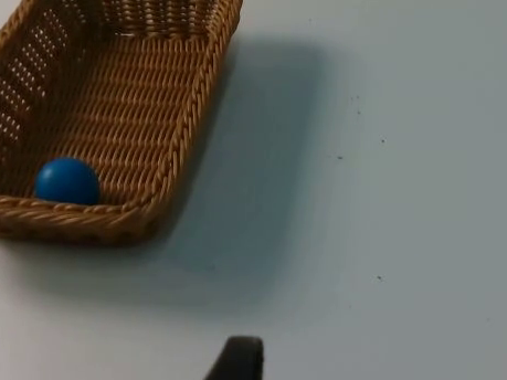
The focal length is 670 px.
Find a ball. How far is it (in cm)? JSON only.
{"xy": [66, 180], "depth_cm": 47.8}
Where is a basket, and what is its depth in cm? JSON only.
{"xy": [92, 98], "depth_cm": 59.1}
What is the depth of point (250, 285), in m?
0.459
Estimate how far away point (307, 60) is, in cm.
62.3
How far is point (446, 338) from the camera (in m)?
0.420
